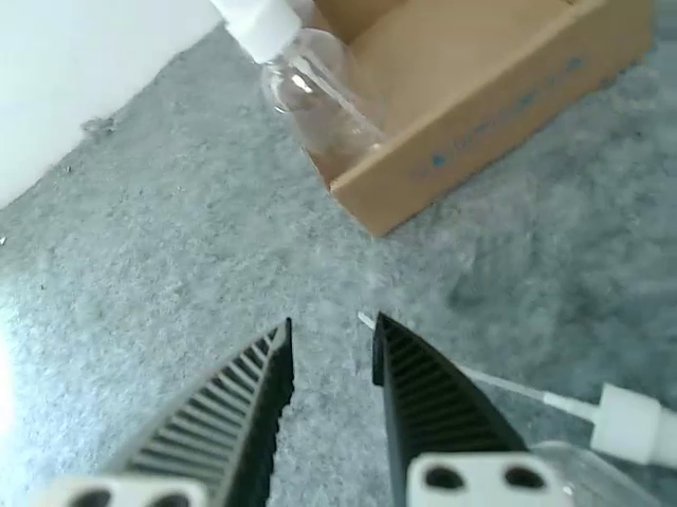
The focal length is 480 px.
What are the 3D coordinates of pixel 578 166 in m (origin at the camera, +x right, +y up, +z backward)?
(0.114, 0.043, -0.227)

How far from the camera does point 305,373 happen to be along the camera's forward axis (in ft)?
0.845

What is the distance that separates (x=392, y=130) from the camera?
29.2 cm

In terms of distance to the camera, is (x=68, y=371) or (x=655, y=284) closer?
(x=655, y=284)

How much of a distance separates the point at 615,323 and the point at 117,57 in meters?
0.469

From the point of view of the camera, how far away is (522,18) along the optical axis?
279 millimetres

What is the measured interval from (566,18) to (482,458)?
0.198 m

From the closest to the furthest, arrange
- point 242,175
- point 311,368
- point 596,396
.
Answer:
point 596,396 → point 311,368 → point 242,175

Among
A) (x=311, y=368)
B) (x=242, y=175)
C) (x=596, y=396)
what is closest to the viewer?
(x=596, y=396)

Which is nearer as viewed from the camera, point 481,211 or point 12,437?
point 481,211

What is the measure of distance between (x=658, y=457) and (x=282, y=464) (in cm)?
16.5

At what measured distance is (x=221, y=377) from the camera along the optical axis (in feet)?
0.337

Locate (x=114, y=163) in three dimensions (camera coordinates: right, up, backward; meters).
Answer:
(-0.213, 0.089, -0.457)

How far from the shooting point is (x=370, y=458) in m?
0.223

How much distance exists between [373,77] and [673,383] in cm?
24.0

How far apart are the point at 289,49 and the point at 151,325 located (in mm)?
229

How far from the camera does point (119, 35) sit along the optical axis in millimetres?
442

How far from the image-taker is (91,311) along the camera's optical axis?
0.384 metres

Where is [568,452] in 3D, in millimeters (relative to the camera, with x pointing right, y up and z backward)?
(89, -76, -184)

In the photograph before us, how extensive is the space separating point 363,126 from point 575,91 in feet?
0.349

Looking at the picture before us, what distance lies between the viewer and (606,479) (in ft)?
0.574

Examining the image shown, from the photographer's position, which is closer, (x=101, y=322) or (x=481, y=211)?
(x=481, y=211)

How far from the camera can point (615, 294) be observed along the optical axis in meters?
0.198
